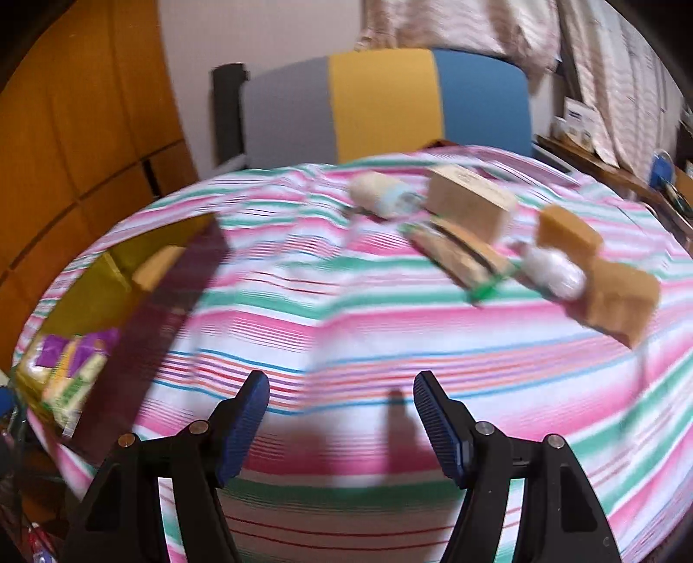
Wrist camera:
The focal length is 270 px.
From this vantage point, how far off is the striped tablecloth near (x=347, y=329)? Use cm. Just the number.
17.9
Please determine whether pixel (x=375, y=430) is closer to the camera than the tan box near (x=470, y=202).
Yep
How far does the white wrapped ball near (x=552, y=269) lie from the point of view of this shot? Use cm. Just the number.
16.4
